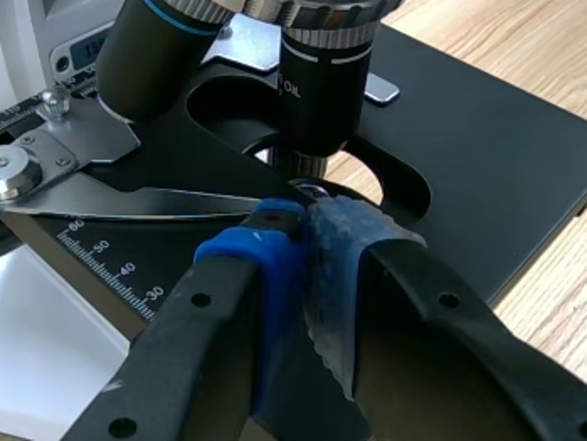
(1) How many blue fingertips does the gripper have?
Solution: The gripper has one blue fingertip.
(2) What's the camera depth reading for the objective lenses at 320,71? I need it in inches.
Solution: 6.0 inches
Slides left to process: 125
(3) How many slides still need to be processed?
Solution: There are 125 slides left to process.
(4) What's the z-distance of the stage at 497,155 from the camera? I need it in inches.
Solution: 7.4 inches
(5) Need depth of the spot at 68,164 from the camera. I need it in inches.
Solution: 6.7 inches
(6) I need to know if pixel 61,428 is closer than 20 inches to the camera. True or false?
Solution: True
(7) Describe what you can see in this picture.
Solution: A gripper with one blue and one clear, whitish fingertip reaches over the black stage of a microscope, with black objectives above it and a light wood surface below.
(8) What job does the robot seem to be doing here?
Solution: Working at a microscope stage
